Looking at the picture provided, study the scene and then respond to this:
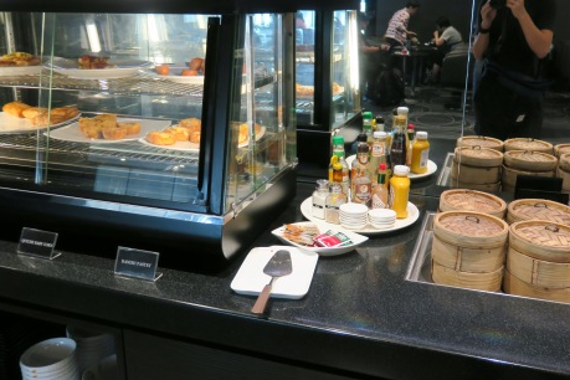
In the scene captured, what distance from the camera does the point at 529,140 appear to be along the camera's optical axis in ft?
6.76

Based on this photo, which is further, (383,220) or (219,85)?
(383,220)

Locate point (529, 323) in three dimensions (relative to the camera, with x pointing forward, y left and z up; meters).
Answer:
(1.35, -0.60, -0.33)

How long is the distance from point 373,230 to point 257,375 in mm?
633

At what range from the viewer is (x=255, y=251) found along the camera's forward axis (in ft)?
5.55

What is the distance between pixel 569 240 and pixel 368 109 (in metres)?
1.05

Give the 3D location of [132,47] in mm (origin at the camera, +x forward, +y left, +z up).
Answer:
(2004, 559, 521)

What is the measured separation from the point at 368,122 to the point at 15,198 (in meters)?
1.24

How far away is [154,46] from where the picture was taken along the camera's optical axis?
1.98 m

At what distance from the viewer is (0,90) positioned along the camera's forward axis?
2.24 m

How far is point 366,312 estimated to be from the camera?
1409 millimetres

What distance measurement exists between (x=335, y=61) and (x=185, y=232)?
1229mm

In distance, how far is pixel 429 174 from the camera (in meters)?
2.24

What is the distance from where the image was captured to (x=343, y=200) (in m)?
1.92

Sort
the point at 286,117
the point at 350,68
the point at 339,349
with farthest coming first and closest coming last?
the point at 350,68 > the point at 286,117 > the point at 339,349

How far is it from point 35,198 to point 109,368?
67 centimetres

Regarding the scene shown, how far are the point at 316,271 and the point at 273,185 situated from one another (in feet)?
1.33

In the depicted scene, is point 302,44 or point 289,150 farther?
point 302,44

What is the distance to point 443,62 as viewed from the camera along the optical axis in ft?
6.82

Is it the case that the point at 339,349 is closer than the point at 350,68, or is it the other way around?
the point at 339,349

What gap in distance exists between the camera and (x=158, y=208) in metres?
1.60

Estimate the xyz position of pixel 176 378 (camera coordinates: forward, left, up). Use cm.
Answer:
(155, 30, -52)

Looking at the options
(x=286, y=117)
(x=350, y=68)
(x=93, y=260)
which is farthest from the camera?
(x=350, y=68)
